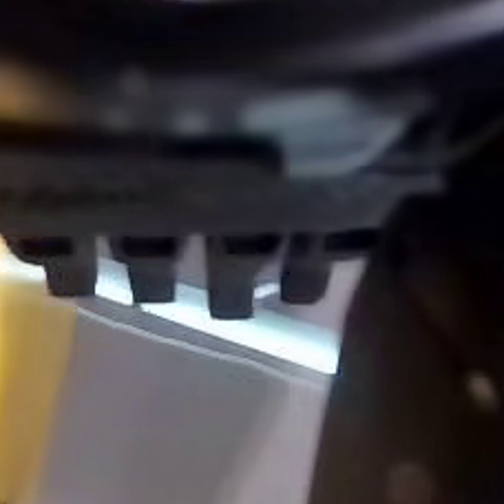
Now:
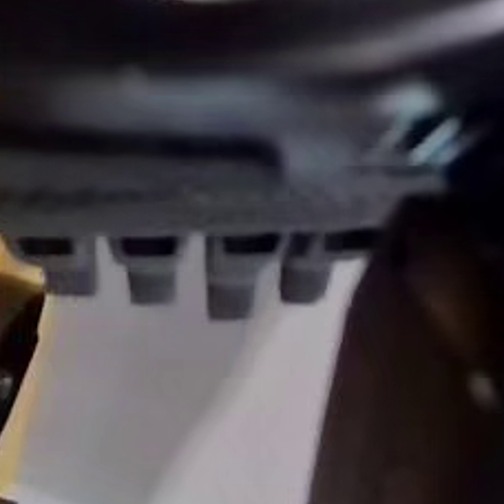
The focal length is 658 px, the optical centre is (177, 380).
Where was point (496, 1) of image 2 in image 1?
on the gripper
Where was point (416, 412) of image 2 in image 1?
on the gripper
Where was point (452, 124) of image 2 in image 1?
on the gripper
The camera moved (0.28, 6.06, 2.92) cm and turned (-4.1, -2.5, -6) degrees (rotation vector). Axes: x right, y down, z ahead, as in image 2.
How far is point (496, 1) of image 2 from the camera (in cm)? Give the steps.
Match in image 1: it moves with the camera, so can't triangulate
Depth ~ 4.2 cm
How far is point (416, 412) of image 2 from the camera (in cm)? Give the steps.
Match in image 1: it moves with the camera, so can't triangulate
Depth ~ 5.1 cm
